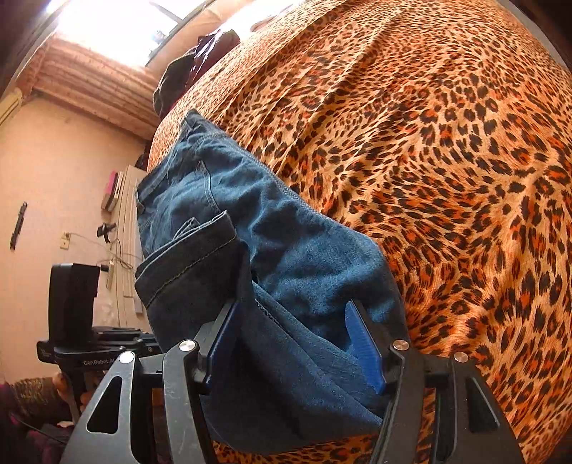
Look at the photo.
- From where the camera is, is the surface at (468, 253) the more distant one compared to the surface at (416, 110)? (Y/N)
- N
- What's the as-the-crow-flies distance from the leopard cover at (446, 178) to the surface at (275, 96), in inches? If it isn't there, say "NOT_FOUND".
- Straight line: 8.4 inches.
